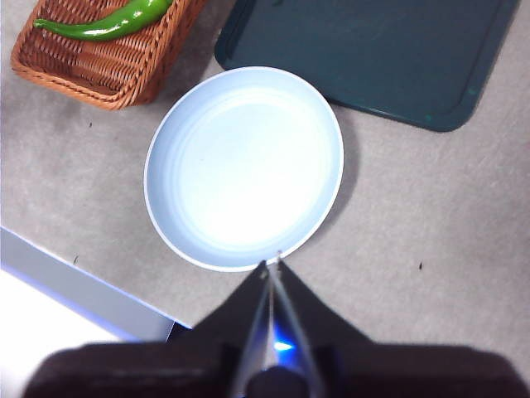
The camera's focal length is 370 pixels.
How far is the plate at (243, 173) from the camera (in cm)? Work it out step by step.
Real size ≈ 19.9 cm
Edge pixels: (168, 245), (319, 93)
Size in pixels = √((319 − 168)² + (245 − 93)²) = 214 px
Depth = focal length × real size ÷ size in pixels = 370 × 19.9 ÷ 214 = 34.4 cm
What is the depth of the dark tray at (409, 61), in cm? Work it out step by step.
Real size ≈ 25.8 cm
Edge pixels: (222, 65), (491, 65)
Size in pixels = 491 − 222 = 269 px
Depth = focal length × real size ÷ size in pixels = 370 × 25.8 ÷ 269 = 35.5 cm
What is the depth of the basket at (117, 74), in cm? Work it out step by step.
Real size ≈ 18.5 cm
Edge pixels: (12, 54), (176, 54)
Size in pixels = 176 − 12 = 164 px
Depth = focal length × real size ÷ size in pixels = 370 × 18.5 ÷ 164 = 41.7 cm
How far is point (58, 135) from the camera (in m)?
0.458
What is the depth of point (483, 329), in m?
0.282
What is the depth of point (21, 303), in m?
0.415
